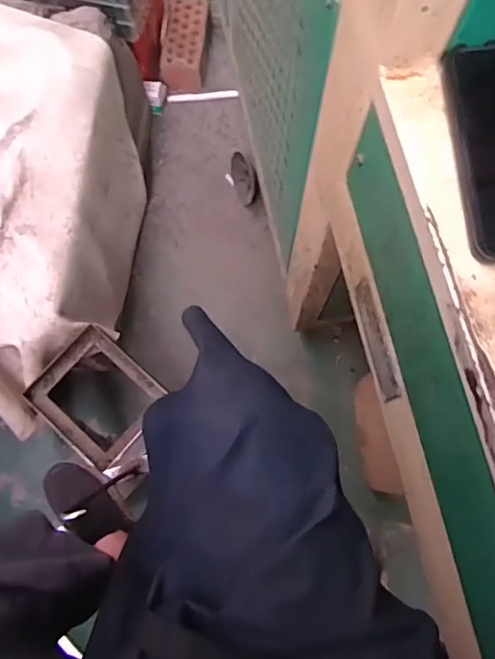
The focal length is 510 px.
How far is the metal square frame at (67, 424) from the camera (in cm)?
96.2
